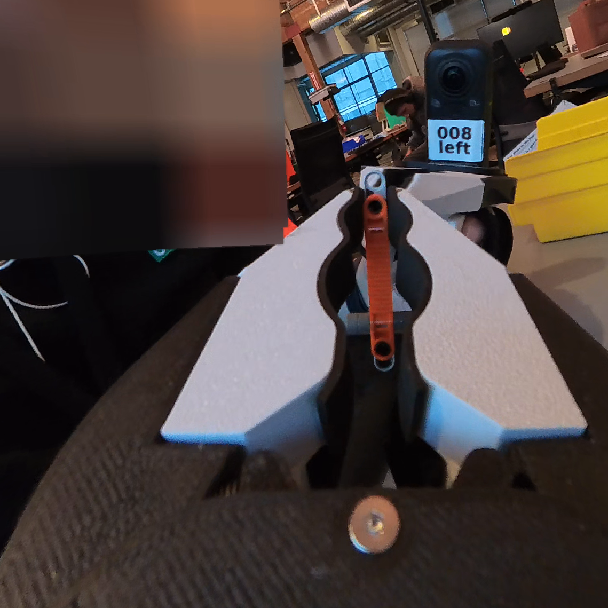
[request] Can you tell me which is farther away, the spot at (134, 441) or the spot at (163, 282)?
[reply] spot at (163, 282)
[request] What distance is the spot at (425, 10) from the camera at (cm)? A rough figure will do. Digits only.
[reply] 236
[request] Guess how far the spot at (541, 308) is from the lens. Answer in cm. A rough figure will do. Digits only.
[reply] 8
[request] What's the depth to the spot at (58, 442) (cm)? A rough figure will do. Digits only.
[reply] 31
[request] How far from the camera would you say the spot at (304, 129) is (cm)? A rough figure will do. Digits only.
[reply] 249
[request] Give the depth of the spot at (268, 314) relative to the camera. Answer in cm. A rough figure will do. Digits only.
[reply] 9
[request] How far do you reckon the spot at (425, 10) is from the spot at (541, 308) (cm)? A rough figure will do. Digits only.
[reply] 304
